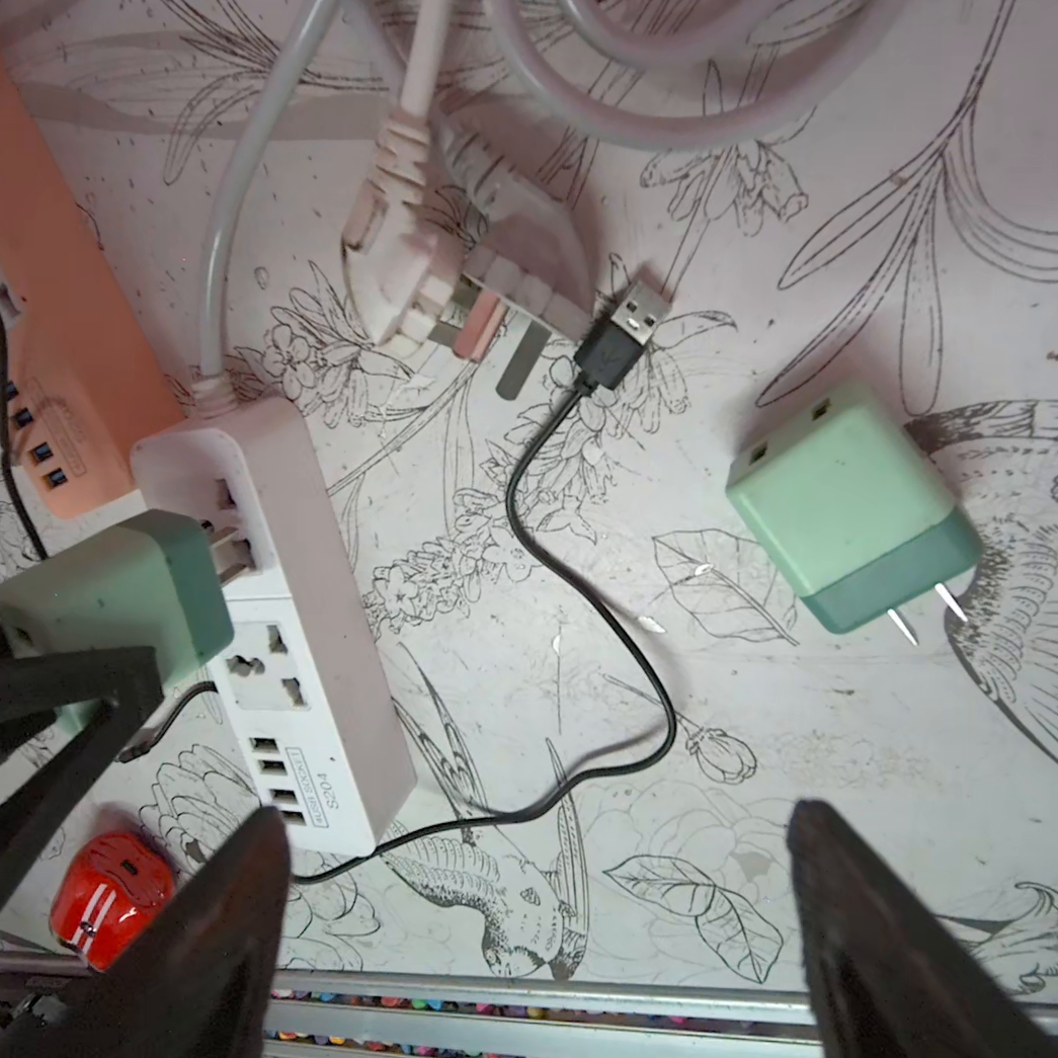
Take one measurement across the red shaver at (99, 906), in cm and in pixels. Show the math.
Physical span ≈ 6.3 cm
Edge pixels: (67, 946), (148, 848)
Apparent span = √((148 − 67)² + (946 − 848)²) = 127 px
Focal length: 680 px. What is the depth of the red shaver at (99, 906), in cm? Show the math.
Depth = focal length × physical span / apparent span = 680 × 6.3 / 127 = 33.7 cm
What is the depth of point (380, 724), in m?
0.261
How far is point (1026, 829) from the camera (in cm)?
20.0
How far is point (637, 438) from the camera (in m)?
0.200
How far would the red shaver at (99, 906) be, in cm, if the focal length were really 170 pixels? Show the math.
Depth = focal length × physical span / apparent span = 170 × 6.3 / 127 = 8.4 cm
